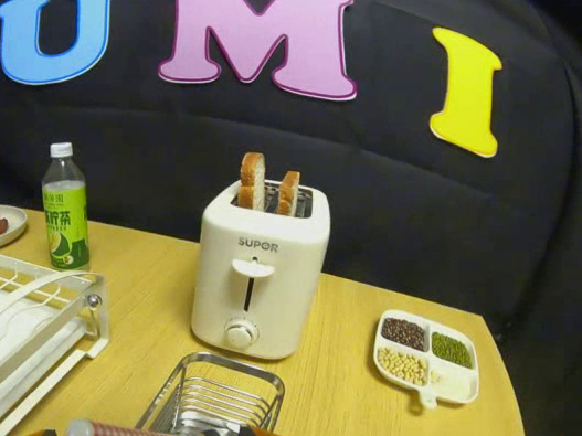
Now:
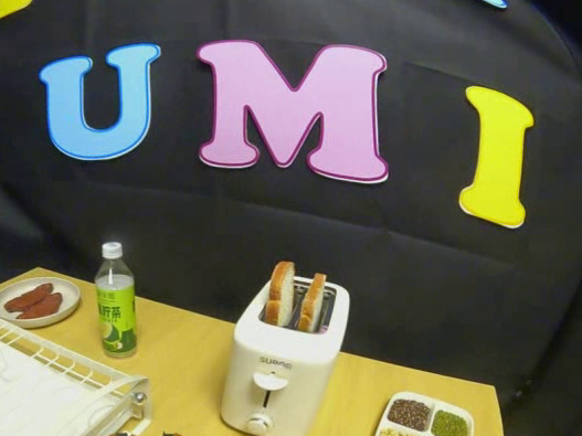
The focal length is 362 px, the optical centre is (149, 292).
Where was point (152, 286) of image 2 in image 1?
[105, 209]
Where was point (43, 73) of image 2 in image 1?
[0, 9]
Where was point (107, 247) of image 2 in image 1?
[57, 146]
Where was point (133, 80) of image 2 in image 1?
[92, 8]
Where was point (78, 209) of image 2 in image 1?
[29, 137]
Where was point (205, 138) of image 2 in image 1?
[165, 56]
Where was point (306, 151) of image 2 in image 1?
[270, 68]
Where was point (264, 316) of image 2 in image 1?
[238, 202]
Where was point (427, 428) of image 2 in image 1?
[428, 350]
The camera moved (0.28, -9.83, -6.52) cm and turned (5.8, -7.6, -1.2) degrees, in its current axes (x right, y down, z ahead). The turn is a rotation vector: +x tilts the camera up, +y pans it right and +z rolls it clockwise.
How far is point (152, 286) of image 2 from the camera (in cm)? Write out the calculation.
In image 1: (105, 209)
Lens distortion: too large to triangulate
Estimated depth ≈ 84.6 cm
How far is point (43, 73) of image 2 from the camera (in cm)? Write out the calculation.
In image 1: (0, 9)
Lens distortion: too large to triangulate
Estimated depth ≈ 70.7 cm
